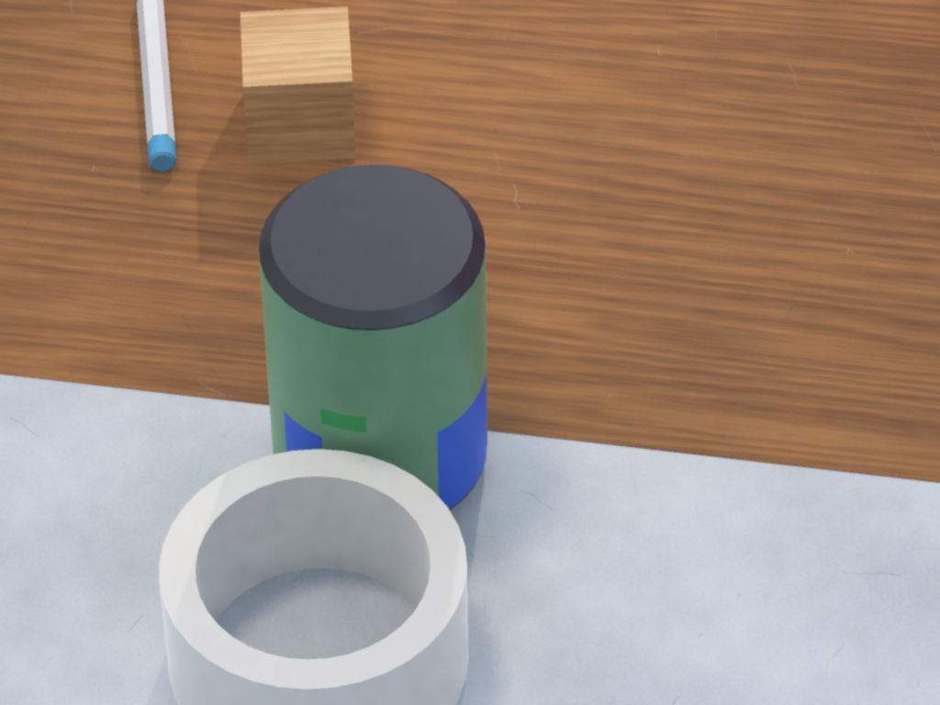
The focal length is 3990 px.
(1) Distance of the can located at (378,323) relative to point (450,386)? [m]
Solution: about 0.05 m
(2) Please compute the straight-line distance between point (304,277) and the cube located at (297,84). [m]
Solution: about 0.18 m
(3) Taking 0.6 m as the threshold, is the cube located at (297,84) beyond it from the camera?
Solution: yes
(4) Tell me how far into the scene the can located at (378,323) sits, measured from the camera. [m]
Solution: about 1.28 m
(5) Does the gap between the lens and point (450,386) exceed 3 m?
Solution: no
